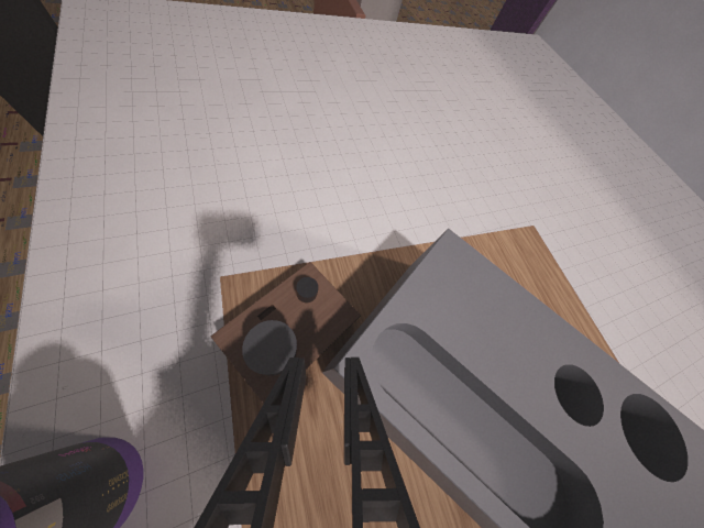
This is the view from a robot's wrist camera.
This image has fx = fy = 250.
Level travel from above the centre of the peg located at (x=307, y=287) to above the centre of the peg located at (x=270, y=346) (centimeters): 5
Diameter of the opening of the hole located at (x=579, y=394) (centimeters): 3
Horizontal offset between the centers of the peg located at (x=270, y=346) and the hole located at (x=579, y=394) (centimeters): 19
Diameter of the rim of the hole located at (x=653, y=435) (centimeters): 4
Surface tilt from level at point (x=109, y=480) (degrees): 90
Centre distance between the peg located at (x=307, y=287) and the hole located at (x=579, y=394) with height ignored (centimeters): 18
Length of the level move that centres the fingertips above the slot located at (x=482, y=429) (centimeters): 9
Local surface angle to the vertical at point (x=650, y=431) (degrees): 0
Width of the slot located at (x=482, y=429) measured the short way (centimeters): 4
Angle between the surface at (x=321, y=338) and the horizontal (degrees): 0
